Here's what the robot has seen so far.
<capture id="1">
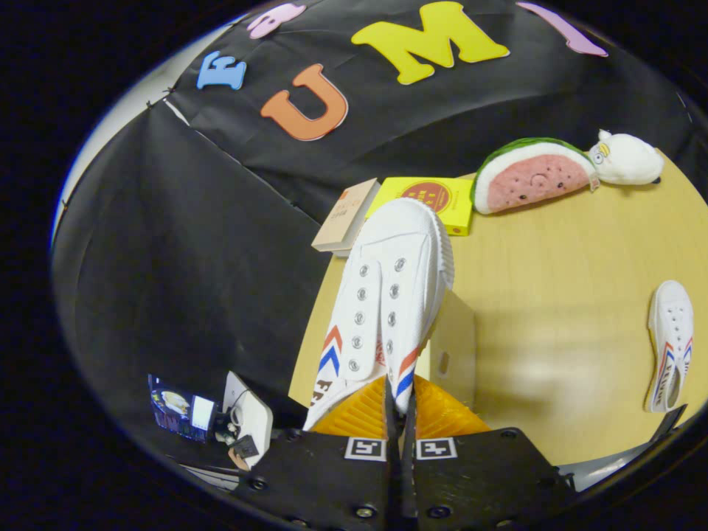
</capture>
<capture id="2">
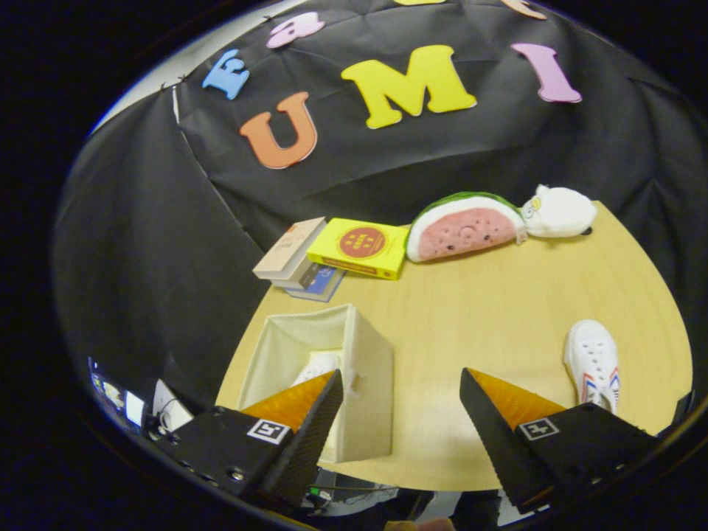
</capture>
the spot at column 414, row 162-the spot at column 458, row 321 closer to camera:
the spot at column 458, row 321
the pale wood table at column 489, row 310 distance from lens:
40 centimeters
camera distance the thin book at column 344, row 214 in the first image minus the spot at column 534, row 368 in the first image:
49 centimeters
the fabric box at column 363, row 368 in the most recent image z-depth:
30 centimeters
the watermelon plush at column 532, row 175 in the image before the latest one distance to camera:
34 centimeters
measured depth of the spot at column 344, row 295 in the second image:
64 centimeters
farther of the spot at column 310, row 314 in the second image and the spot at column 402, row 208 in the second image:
the spot at column 402, row 208 in the second image
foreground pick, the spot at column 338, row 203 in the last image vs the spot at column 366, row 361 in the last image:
the spot at column 366, row 361 in the last image
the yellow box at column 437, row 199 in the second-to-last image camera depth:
55 centimeters
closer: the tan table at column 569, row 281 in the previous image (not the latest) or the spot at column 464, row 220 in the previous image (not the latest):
the tan table at column 569, row 281 in the previous image (not the latest)
